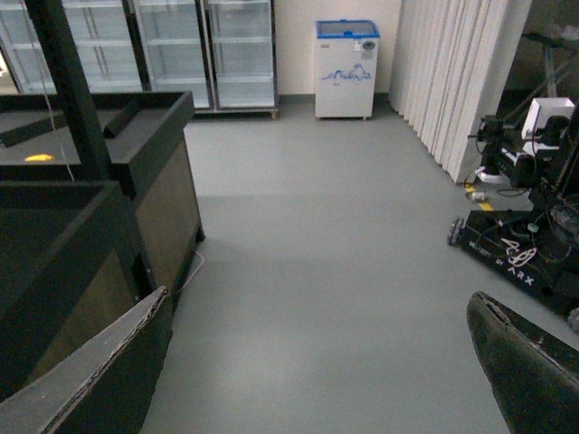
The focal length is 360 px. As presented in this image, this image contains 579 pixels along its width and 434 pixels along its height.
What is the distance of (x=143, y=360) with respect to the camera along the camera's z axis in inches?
3.24

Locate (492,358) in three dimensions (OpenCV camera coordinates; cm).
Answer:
(5.0, 3.4, 8.8)

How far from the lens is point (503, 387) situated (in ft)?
0.279

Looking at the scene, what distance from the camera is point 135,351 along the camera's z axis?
0.259 feet

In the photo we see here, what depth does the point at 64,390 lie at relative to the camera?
6.3cm

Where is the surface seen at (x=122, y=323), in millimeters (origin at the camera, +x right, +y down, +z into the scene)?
(-38, 23, 81)

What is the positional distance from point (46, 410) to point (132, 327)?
0.022 metres

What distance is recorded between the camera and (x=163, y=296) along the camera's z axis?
92mm

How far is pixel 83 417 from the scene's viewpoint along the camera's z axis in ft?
0.211

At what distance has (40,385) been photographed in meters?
0.065

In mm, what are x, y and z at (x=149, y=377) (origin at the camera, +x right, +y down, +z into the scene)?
(-34, 38, 86)

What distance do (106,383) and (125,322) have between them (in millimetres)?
15

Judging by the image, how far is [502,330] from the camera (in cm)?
8.4

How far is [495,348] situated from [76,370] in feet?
0.305

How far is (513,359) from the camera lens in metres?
0.081
